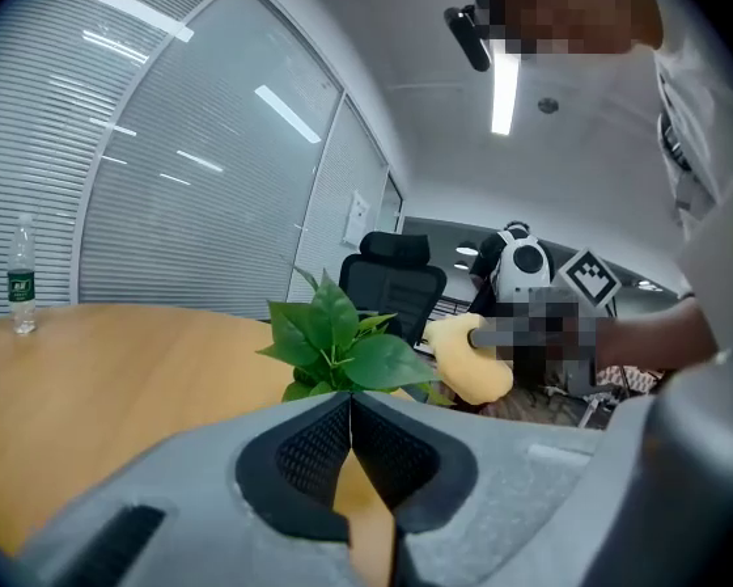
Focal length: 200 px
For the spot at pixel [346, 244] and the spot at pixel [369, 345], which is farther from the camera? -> spot at pixel [346, 244]
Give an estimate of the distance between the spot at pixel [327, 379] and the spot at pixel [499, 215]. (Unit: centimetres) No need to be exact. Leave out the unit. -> 347
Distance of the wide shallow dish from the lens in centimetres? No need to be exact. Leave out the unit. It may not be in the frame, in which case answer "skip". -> skip
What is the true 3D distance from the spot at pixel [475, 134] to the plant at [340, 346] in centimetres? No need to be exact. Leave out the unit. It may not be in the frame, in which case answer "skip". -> 353
